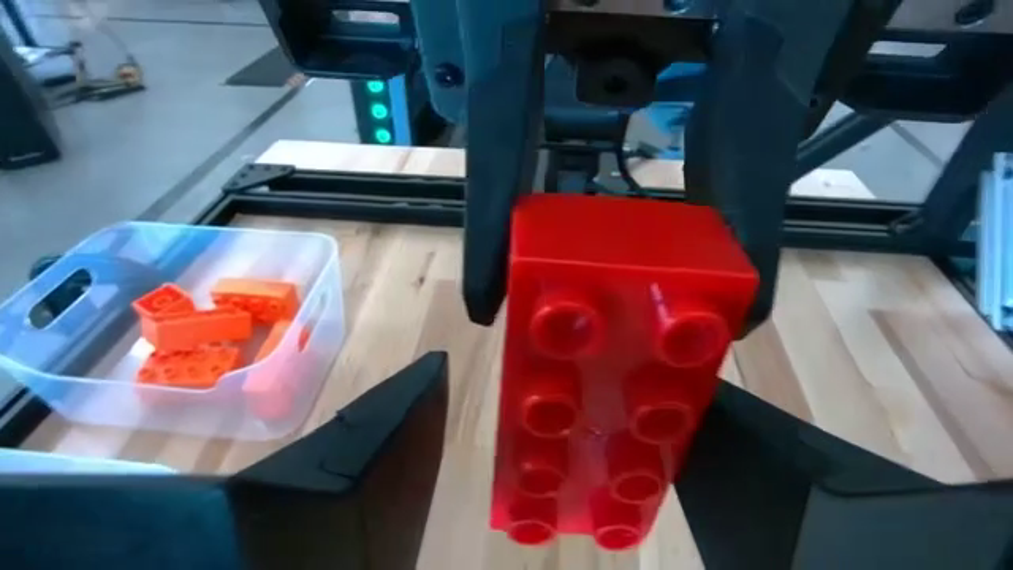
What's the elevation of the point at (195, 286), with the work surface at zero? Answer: 1.7 cm
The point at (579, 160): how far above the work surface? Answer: 7.6 cm
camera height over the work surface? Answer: 30.1 cm
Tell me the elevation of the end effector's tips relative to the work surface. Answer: 21.5 cm
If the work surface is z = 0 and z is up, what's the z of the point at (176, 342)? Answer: 2.7 cm
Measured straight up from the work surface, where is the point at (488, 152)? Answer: 25.7 cm
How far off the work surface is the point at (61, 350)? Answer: 3.1 cm
